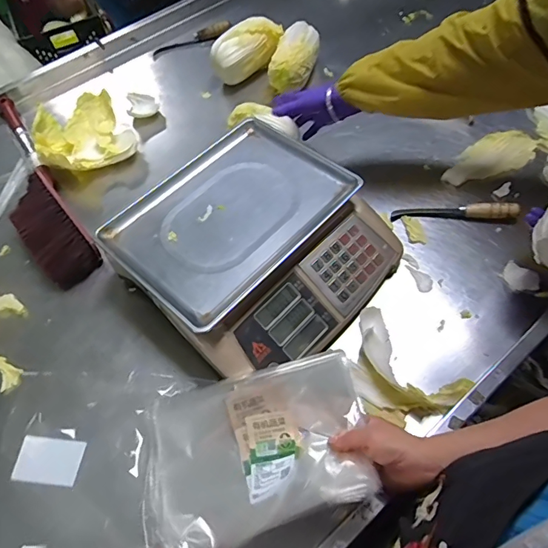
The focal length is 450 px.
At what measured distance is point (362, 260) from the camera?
0.667 meters

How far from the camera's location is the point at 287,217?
649 mm

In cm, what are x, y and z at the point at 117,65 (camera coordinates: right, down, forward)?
(-38.1, -50.7, 108.5)

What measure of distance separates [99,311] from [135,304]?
0.057 meters

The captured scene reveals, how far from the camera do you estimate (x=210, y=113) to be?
0.954 meters

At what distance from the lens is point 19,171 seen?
859 mm

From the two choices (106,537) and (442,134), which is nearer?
(106,537)

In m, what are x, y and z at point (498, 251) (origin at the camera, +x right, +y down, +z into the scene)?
(0.357, -0.036, 0.709)

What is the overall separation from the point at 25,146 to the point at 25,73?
4.561 feet

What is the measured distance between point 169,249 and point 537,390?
1.214 metres

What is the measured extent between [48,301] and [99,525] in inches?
13.86

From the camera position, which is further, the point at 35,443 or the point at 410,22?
the point at 410,22

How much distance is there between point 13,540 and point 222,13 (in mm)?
1148

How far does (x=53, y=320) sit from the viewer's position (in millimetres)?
699

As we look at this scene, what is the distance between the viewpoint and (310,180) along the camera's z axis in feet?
2.238

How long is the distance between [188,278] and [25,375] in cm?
29.1

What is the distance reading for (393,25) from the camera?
1.065 m

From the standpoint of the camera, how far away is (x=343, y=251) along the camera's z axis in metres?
0.660

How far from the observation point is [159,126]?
937mm

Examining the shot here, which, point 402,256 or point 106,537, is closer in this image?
point 106,537

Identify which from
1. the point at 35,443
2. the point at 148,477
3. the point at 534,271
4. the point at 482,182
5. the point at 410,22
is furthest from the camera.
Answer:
the point at 410,22

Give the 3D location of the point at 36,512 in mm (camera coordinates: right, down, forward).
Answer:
(-296, 296, 555)

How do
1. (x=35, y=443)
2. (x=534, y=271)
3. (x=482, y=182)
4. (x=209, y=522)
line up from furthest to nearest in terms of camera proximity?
(x=482, y=182) > (x=534, y=271) > (x=35, y=443) > (x=209, y=522)
